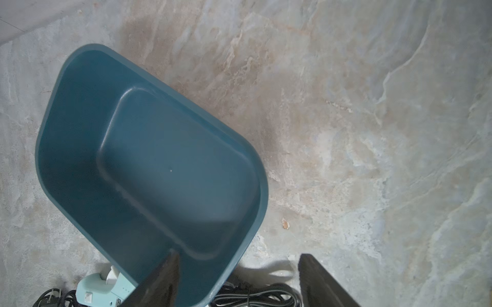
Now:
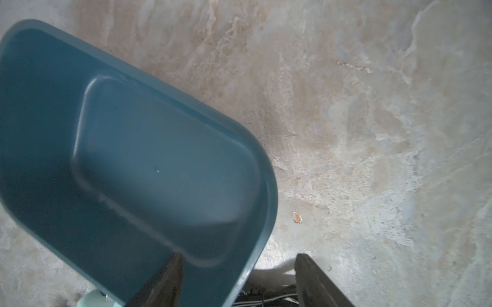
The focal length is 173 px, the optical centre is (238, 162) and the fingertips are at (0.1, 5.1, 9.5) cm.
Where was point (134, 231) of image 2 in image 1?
[142, 220]
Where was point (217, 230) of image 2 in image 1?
[215, 228]
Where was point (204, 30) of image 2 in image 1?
[224, 63]
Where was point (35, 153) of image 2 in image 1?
[72, 142]
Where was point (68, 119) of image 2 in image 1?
[102, 118]
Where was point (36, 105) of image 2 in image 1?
[82, 104]
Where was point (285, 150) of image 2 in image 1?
[280, 165]
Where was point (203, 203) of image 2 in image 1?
[205, 202]
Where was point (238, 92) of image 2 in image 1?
[246, 114]
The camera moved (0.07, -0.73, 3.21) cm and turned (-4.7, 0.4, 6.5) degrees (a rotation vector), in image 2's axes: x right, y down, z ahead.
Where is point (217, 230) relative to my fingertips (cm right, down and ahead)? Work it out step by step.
In image 1: (215, 228)
Lens distortion: small
With the camera's turn undone = (215, 228) rotated by (4.7, -0.4, -6.5) degrees = (221, 214)
Disparity in y = 214 - 230 = -16 px
Pixels from centre = 214 - 162 = 52 px
Depth = (focal length * move down - pixels from centre * move ahead) / disparity = (173 * (-0.73) - 52 * 3.21) / (-16) = (-126.29 - 166.92) / (-16) = -293.21 / (-16) = 18.3 cm
Right of the camera ~ -2.2 cm
Down from the camera ~ 6.7 cm
From the fingertips = (right, down, depth) - fingertips = (-2.2, 6.7, 18.3) - (0.1, 5.1, 9.5) = (-2.3, 1.6, 8.8) cm
Is that point where the fingertips would close? no
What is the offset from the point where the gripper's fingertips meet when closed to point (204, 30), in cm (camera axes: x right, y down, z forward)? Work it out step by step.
In image 1: (224, 63)
Lens distortion: small
With the camera's turn undone = (224, 63) rotated by (4.7, -0.4, -6.5) degrees = (209, 46)
Disparity in y = 46 - 30 = 16 px
Pixels from centre = 46 - 162 = -116 px
Depth = (focal length * move down - pixels from centre * move ahead) / disparity = (173 * (-0.73) - (-116) * 3.21) / 16 = (-126.29 - (-372.36)) / 16 = 246.07 / 16 = 15.4 cm
Right of the camera ~ -3.0 cm
Down from the camera ~ -11.0 cm
From the fingertips = (right, down, depth) - fingertips = (-3.0, -11.0, 15.4) - (0.1, 5.1, 9.5) = (-3.1, -16.1, 5.9) cm
Is that point where the fingertips would close? no
